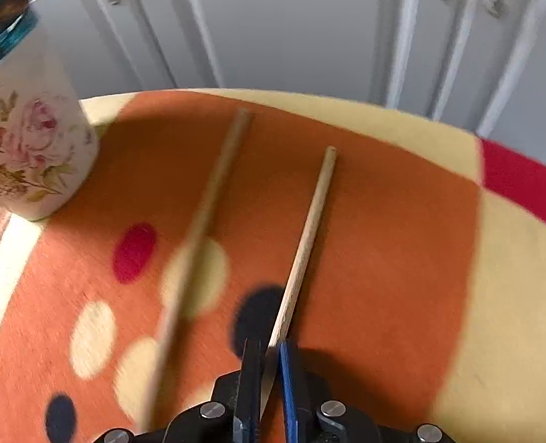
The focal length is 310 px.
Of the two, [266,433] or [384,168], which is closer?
[266,433]

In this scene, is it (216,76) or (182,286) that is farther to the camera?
(216,76)

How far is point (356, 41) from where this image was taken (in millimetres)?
363

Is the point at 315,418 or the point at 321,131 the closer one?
the point at 315,418

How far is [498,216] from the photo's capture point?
5.51 inches

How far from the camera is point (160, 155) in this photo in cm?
18.6

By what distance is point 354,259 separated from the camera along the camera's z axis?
0.138 meters

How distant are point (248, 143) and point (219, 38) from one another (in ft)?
1.106

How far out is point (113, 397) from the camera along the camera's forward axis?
11.8 cm

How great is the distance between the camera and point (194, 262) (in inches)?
5.81

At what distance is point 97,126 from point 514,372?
1.053 feet

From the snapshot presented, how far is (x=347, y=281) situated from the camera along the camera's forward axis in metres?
0.134

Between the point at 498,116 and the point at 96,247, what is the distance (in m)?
0.530

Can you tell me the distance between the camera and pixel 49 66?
13.2 centimetres

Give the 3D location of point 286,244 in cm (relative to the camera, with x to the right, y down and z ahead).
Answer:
(0.6, 1.1, 14.6)

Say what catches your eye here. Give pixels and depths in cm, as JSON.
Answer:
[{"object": "cup", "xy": [19, 150], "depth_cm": 13.0}]

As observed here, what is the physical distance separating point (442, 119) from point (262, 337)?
0.463 metres

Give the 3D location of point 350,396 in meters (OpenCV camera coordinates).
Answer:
(0.033, 0.071, 0.110)
